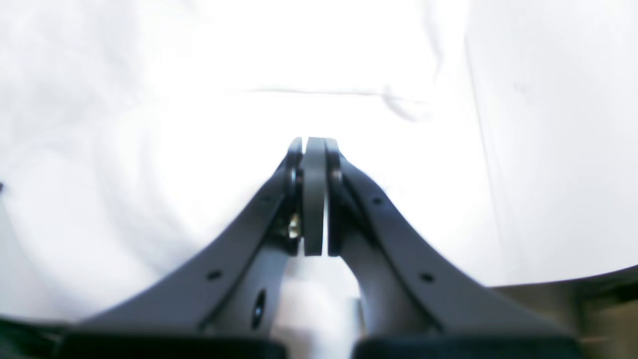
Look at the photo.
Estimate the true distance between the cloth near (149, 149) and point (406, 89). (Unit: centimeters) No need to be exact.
15 centimeters.
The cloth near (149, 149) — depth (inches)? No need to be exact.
6 inches.
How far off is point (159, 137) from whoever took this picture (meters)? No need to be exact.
0.15 meters.
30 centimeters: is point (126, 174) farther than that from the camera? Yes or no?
No.
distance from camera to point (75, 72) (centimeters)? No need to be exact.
15 centimeters.
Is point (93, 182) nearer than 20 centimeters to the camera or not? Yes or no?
Yes.
